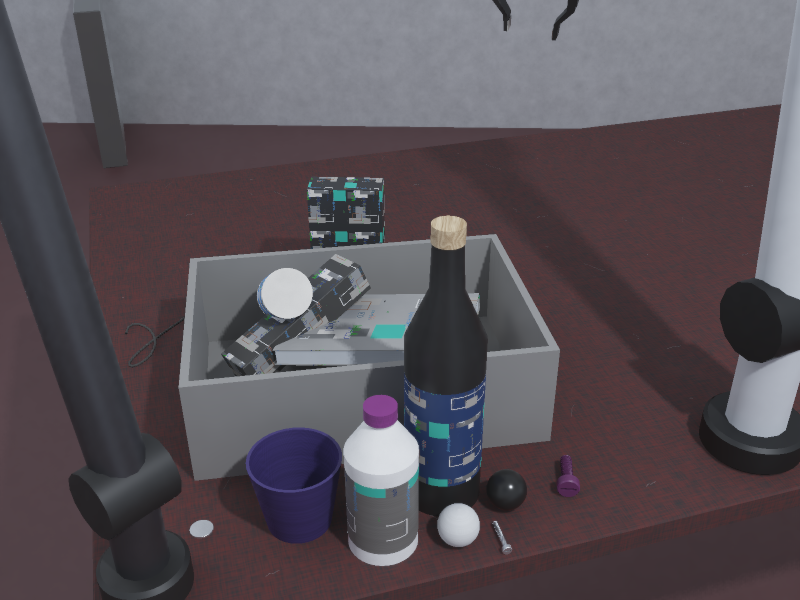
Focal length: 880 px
the bottle at x=285, y=293 depth estimate: 96 cm
the bolt at x=567, y=479 depth estimate: 87 cm
pixel x=289, y=259 depth estimate: 108 cm
pixel x=519, y=383 depth estimate: 91 cm
pixel x=49, y=549 depth estimate: 195 cm
pixel x=184, y=151 depth estimate: 394 cm
